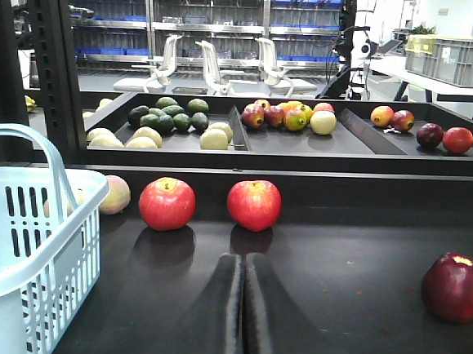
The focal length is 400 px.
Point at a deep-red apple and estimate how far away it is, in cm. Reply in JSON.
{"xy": [254, 201], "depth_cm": 69.7}
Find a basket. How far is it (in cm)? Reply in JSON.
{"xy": [40, 252], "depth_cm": 36.7}
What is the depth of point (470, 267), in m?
0.50
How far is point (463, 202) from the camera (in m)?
0.83
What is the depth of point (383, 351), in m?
0.47
